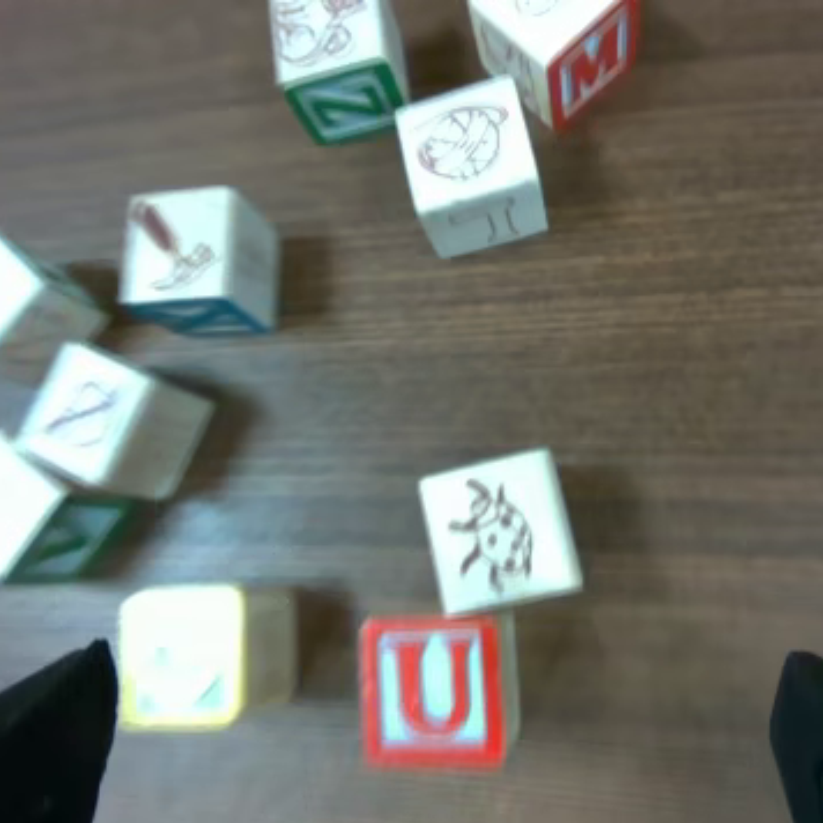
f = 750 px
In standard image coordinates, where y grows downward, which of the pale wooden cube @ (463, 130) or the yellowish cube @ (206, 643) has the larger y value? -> The yellowish cube.
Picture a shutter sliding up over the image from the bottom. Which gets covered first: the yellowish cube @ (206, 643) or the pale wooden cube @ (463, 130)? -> The yellowish cube.
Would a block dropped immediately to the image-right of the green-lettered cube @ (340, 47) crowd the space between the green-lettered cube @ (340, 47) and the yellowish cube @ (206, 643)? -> No.
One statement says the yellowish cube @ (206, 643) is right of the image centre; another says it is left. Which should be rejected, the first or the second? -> The first.
